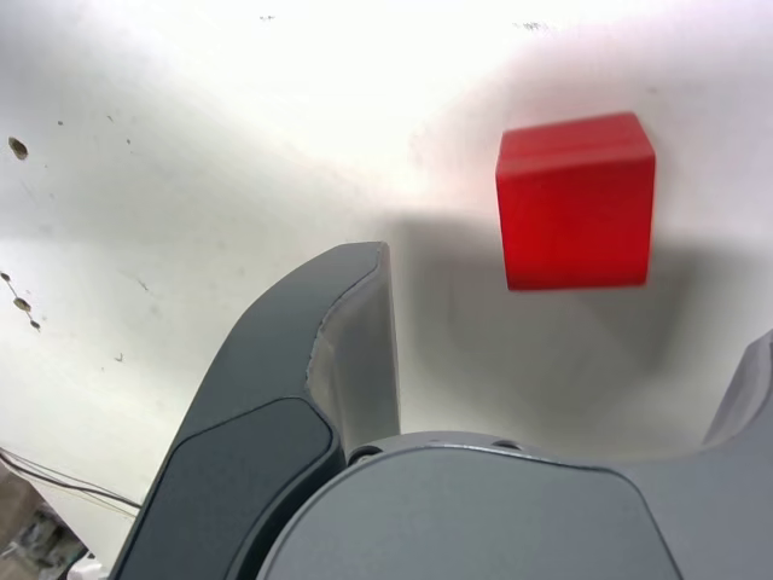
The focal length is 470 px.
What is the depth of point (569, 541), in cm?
5.1
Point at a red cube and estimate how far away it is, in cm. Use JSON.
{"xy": [576, 201], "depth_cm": 12.9}
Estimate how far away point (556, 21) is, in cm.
13.8
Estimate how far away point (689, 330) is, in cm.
18.3
